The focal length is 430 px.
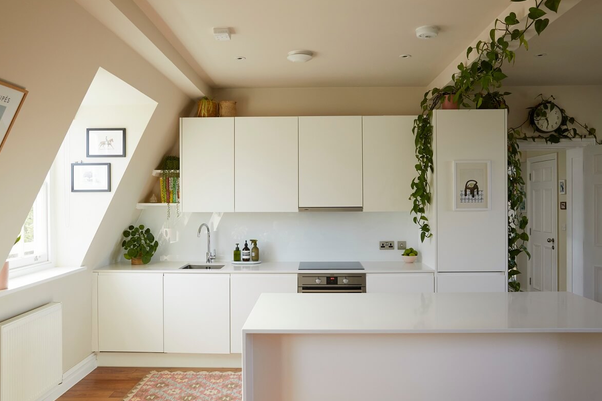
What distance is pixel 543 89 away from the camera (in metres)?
4.39

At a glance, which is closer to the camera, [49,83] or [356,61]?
[49,83]

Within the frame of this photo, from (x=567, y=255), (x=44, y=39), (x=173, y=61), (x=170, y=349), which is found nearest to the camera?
(x=44, y=39)

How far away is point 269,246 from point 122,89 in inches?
81.3

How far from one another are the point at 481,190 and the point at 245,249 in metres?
2.24

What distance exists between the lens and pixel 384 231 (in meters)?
4.44

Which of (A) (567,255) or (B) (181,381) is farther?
(A) (567,255)

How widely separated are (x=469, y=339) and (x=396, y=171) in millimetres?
2135

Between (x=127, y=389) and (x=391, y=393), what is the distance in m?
2.29

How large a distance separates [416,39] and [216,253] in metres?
2.77

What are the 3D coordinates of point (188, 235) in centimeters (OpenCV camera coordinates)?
(-117, 36, 447)

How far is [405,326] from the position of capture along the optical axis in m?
2.05

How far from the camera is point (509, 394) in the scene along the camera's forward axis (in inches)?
86.5

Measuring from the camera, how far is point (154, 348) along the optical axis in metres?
3.85

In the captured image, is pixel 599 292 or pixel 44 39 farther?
pixel 599 292

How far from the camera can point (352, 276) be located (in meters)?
3.89

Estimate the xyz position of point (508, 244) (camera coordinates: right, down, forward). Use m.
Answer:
(1.83, 0.38, 3.81)

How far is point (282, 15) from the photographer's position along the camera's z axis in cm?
272

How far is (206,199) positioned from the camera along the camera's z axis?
162 inches

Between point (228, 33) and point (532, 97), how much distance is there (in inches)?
125

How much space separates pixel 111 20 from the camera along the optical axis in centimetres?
242

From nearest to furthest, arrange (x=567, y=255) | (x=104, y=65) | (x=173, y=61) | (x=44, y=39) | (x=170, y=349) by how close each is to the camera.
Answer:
(x=44, y=39), (x=104, y=65), (x=173, y=61), (x=170, y=349), (x=567, y=255)

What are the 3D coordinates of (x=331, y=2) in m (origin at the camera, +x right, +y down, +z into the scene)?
(0.18, -1.17, 2.54)
